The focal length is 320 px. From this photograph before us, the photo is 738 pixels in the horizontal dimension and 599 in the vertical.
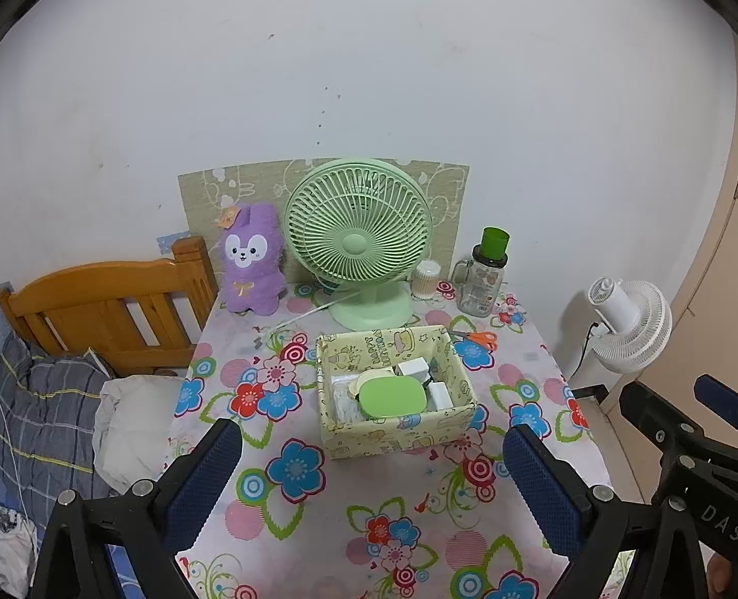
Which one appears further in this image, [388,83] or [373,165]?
[388,83]

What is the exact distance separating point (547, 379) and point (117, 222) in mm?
994

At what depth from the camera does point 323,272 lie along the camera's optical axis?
0.503 meters

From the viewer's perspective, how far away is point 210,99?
44.7 centimetres

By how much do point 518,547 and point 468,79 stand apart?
30.38 inches

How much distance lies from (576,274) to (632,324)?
231 millimetres

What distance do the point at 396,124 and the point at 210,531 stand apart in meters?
0.726

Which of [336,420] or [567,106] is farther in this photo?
[567,106]

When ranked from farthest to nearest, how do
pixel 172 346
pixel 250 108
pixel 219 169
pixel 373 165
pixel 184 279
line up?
pixel 172 346 → pixel 184 279 → pixel 219 169 → pixel 250 108 → pixel 373 165

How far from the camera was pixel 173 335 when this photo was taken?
2.426ft

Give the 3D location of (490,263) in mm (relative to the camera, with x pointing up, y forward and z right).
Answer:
(72, 568, 230)

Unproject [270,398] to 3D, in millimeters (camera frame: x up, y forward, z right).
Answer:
(-157, 472, -160)

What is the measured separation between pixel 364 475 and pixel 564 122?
31.02 inches

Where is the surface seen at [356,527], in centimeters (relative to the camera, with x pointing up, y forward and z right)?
(-28.4, 31.9, -1.6)

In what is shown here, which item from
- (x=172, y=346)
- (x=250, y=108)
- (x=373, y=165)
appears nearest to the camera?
(x=373, y=165)

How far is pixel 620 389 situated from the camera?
3.701ft

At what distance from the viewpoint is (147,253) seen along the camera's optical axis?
0.619 m

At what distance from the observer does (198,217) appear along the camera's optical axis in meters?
0.595

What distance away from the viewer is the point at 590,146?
1.799 ft

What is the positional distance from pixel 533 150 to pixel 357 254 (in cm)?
47.7

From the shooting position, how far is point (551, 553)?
0.266 m

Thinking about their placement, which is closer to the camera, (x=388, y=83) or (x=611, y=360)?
(x=388, y=83)

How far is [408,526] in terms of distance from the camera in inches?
12.61
